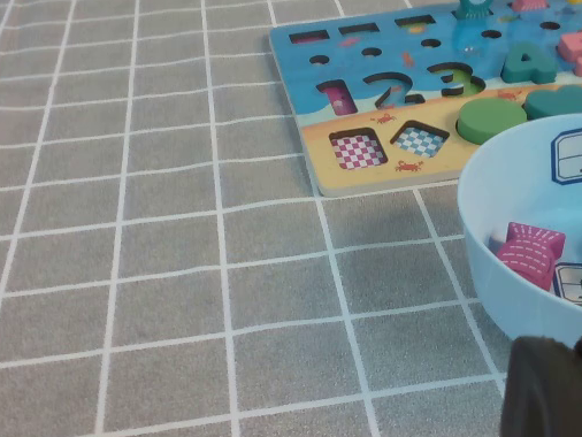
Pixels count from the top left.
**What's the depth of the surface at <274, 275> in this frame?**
~29.8cm

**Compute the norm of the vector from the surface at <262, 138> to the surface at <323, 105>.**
~4.1cm

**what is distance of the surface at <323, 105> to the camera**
~39.2cm

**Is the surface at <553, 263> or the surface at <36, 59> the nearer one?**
The surface at <553, 263>

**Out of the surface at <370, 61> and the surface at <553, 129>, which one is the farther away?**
The surface at <370, 61>

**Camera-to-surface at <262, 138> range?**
~37.9cm

